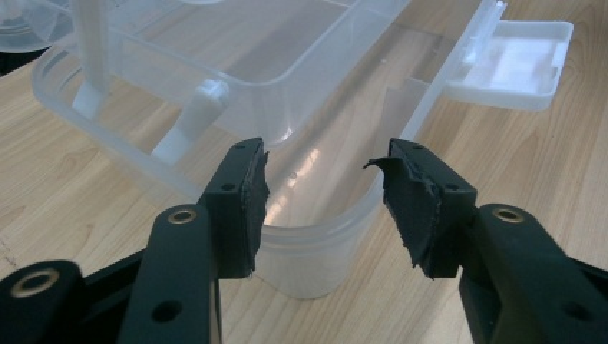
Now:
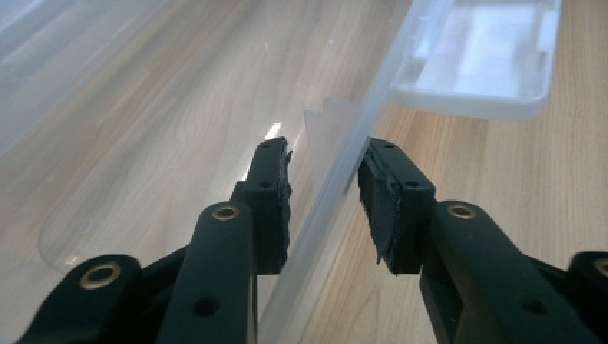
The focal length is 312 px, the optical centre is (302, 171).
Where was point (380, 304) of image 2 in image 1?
hidden
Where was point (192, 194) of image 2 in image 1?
[314, 172]
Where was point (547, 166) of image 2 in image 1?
out of view
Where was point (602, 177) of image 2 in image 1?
out of view
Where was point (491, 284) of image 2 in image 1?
on the gripper
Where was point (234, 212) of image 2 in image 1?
on the gripper
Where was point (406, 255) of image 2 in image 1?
on the gripper
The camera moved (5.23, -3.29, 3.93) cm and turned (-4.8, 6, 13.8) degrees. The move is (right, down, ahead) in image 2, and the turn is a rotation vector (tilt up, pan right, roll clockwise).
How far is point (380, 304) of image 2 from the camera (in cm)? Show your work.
In image 1: hidden, so can't triangulate
Depth by eye ≈ 15.6 cm
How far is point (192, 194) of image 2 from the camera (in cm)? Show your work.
In image 1: (314, 172)
Lens distortion: small
Without the rotation = (314, 172) rotated by (4.8, -6, -13.8) degrees = (278, 147)
Disparity in x = 278 − 192 = 86 px
Pixels from centre = 278 − 302 = -24 px
Depth = (focal length × move right − pixels from centre × move ahead) / disparity = (312 × 5.23 − (-24) × 3.93) / 86 = (1631.76 − (-94.32)) / 86 = 1726.08 / 86 = 20.1 cm
